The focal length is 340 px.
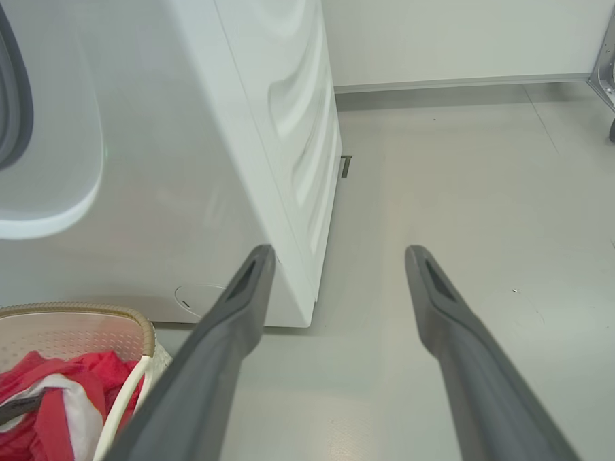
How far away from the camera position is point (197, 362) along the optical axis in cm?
6.5

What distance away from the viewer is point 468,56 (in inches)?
26.70

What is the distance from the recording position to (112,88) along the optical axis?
20.6cm

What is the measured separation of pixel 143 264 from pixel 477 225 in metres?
0.482

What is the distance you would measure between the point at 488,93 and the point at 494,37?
0.594 ft

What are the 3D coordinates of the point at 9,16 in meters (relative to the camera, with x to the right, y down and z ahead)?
(-0.183, -0.131, 0.200)

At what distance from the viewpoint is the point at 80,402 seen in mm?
300

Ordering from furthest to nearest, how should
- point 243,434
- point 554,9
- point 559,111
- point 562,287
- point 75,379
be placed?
point 559,111 > point 554,9 > point 562,287 > point 243,434 > point 75,379

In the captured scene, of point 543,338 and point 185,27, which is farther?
point 543,338

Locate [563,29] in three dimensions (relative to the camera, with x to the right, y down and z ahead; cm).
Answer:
(49.9, -39.3, 59.9)

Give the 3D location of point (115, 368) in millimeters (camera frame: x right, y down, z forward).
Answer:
(-221, 159, 395)

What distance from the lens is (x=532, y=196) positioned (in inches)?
21.71

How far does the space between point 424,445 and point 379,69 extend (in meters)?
0.711

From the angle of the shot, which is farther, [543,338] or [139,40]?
[543,338]

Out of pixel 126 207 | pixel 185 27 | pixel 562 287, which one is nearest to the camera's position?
pixel 185 27

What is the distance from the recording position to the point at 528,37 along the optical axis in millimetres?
625

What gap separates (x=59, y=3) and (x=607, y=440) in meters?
0.570

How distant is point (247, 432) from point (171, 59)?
0.381m

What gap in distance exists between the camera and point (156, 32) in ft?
0.580

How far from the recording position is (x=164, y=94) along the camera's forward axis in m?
0.205

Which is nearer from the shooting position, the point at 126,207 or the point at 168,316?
the point at 126,207

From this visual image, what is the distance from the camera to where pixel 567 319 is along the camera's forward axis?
403mm

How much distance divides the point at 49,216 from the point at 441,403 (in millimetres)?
459
